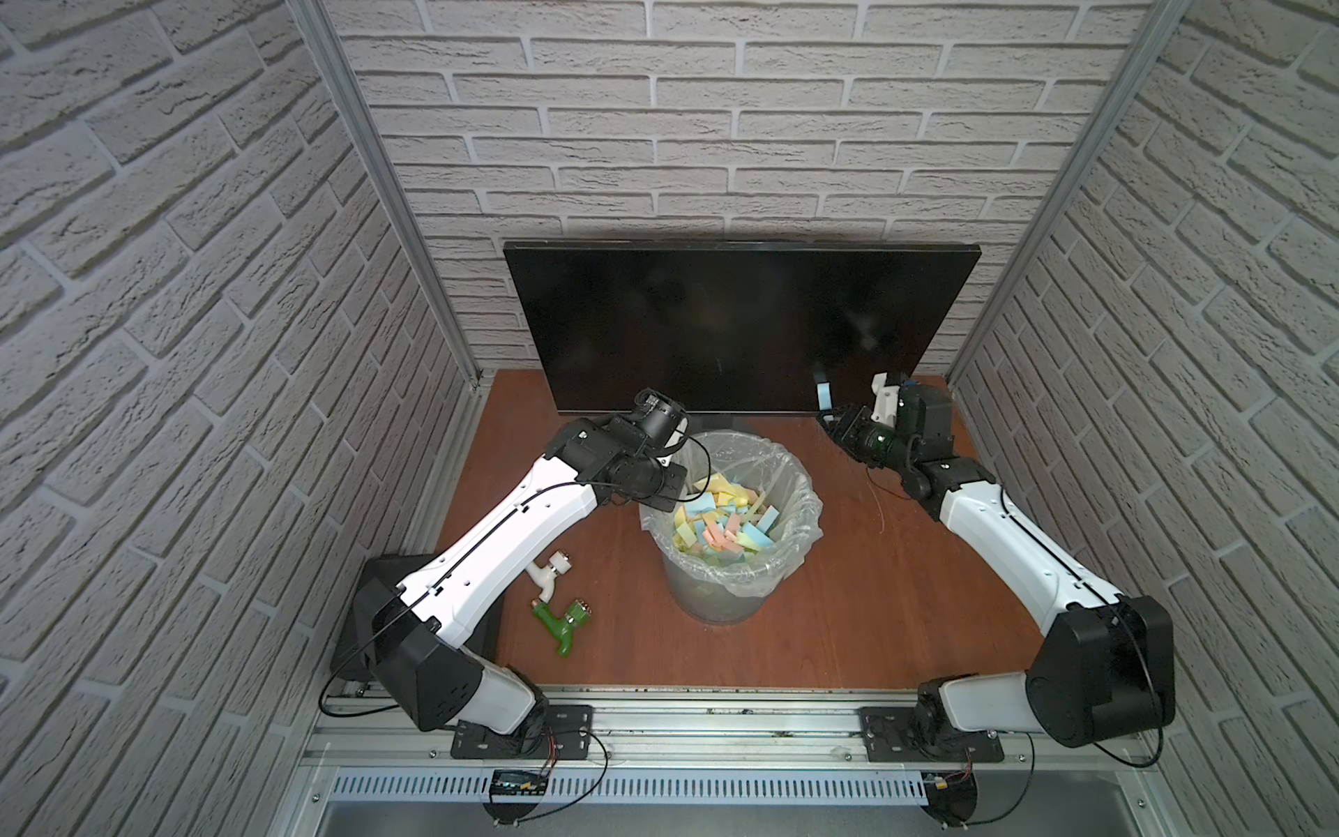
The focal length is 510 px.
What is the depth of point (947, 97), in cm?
80.2
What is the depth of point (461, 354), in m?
1.178
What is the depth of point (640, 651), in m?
0.834
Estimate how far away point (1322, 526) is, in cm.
53.3
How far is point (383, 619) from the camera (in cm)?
40.6
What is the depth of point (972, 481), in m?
0.590
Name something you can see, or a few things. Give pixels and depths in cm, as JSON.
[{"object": "left controller board", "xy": [503, 782], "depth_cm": 73.4}, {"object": "white plastic faucet", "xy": [542, 577], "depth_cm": 89.6}, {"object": "black flat monitor", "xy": [734, 327], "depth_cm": 97.7}]
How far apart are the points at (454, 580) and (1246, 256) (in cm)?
94.2
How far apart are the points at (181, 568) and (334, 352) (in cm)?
35.0
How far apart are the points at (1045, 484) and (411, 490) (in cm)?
122.8
